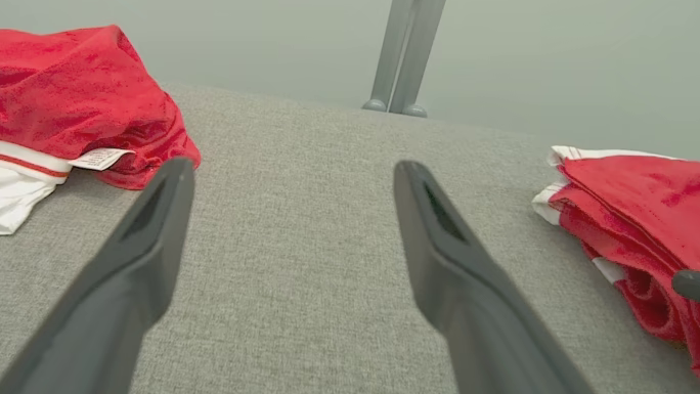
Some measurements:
point [505, 217] distance to camera ... 36.0cm
point [147, 55] distance from viewpoint ... 74.0cm
point [211, 277] → point [99, 30] length ... 20.2cm
Euclidean distance point [443, 44] to point [147, 55] ... 46.4cm
camera-to-point [656, 303] distance ... 29.6cm
